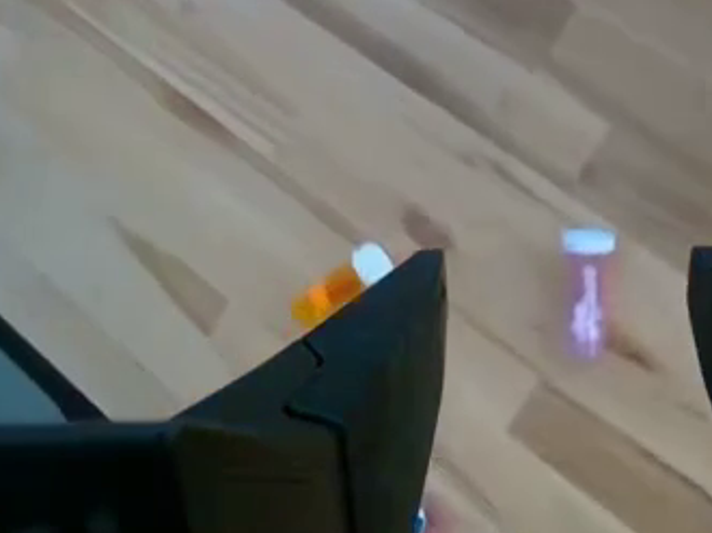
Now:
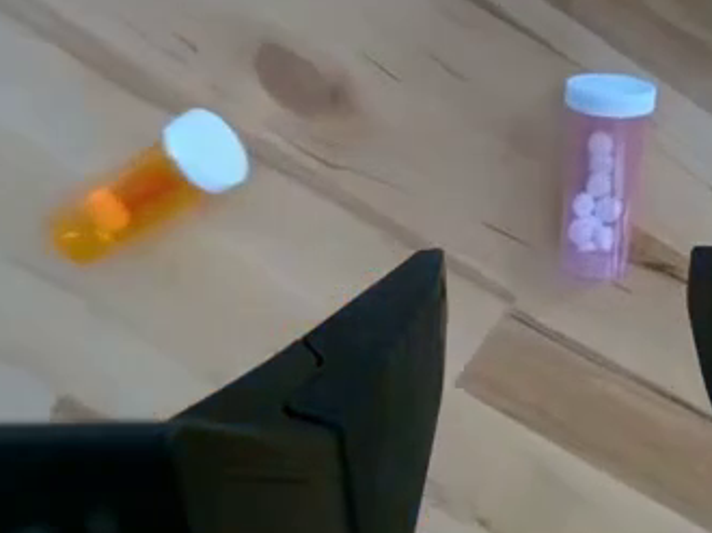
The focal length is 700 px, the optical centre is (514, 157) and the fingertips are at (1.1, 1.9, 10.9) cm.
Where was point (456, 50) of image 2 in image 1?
[508, 215]
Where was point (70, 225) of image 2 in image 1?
[301, 306]
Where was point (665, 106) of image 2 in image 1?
[623, 250]
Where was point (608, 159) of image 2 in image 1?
[593, 282]
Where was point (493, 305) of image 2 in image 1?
[529, 375]
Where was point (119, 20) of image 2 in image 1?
[339, 195]
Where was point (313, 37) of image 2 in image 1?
[434, 207]
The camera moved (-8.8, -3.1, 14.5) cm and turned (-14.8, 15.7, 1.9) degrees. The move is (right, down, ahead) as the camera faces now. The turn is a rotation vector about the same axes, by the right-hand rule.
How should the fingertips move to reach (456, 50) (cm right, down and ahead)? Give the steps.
Match in image 1: (508, 215)
Lens distortion: small
Corrected for the turn = (508, 215) rotated by (14.8, -15.7, -1.9) degrees = (307, 34)
Disparity in x = 307 - 456 = -149 px
Pixels from centre = 307 - 514 = -207 px
Depth = (focal length * move right - pixels from centre * move ahead) / disparity = (700 * (-8.8) - (-207) * 14.5) / (-149) = (-6160 - (-3001.5)) / (-149) = -3158.5 / (-149) = 21.2 cm
Right of the camera = (x - centre x) * depth / focal length = (456 - 514) * 21.2 / 700 = -1.8 cm
Down from the camera = (y - centre y) * depth / focal length = (50 - 157) * 21.2 / 700 = -3.2 cm
From the fingertips = (right, down, depth) - fingertips = (-1.8, -3.2, 21.2) - (1.1, 1.9, 10.9) = (-2.9, -5.1, 10.3) cm
Between the fingers? no
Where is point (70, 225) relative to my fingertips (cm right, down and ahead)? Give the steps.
Match in image 1: (301, 306)
Lens distortion: small
Corrected for the turn = (301, 306) rotated by (14.8, -15.7, -1.9) degrees = (77, 140)
Disparity in y = 140 - 225 = -85 px
Pixels from centre = 140 - 157 = -17 px
Depth = (focal length * move down - pixels from centre * move ahead) / disparity = (700 * (-3.1) - (-17) * 14.5) / (-85) = (-2170 - (-246.5)) / (-85) = -1923.5 / (-85) = 22.6 cm
Right of the camera ~ -14.5 cm
Down from the camera ~ 2.2 cm
From the fingertips = (right, down, depth) - fingertips = (-14.5, 2.2, 22.6) - (1.1, 1.9, 10.9) = (-15.6, 0.3, 11.7) cm
Between the fingers? no
